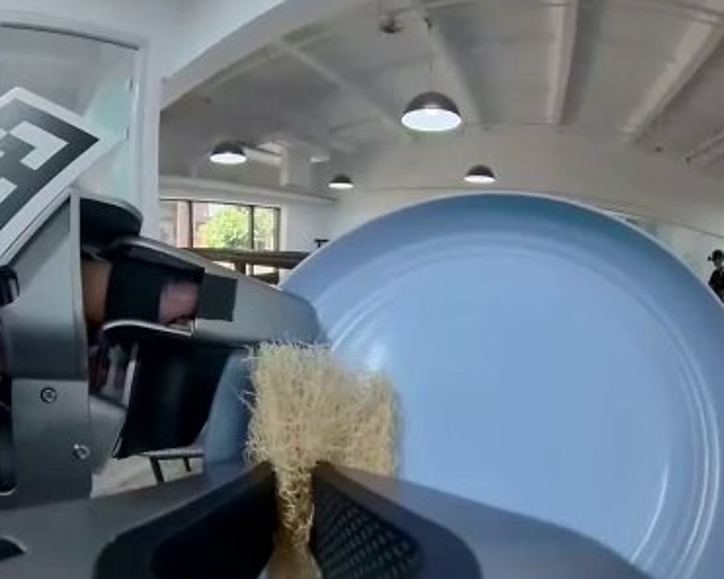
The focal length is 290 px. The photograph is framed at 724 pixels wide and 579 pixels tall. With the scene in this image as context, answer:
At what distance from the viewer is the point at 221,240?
606.4cm

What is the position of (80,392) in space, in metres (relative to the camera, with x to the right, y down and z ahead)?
(-0.101, 0.036, 0.073)

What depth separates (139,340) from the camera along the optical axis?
105 millimetres

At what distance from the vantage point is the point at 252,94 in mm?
4336

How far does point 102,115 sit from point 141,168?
486 mm

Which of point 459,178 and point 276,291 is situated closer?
point 276,291

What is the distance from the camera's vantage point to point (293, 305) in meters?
0.152

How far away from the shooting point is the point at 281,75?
12.834 feet

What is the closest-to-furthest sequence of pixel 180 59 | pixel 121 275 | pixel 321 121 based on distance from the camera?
pixel 121 275
pixel 180 59
pixel 321 121

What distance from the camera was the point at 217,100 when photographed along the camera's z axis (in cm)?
427.5

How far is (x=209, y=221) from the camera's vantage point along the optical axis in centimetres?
582.1

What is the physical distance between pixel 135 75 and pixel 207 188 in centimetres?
396.7

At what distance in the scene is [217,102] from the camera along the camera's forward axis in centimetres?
435.5

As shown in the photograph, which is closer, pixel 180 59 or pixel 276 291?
pixel 276 291

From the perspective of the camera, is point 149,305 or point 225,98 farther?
point 225,98

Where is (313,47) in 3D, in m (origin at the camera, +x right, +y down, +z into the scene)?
(-0.493, -3.221, 3.359)

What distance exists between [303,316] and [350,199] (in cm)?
736.8

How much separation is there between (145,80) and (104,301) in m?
2.306

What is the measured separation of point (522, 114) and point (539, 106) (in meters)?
0.391

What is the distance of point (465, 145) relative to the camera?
605.0 centimetres

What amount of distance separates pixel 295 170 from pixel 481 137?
12.795 ft

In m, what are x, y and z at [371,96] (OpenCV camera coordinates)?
(0.275, -3.335, 4.776)

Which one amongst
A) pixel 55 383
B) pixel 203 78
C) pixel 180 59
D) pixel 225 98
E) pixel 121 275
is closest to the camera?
pixel 55 383
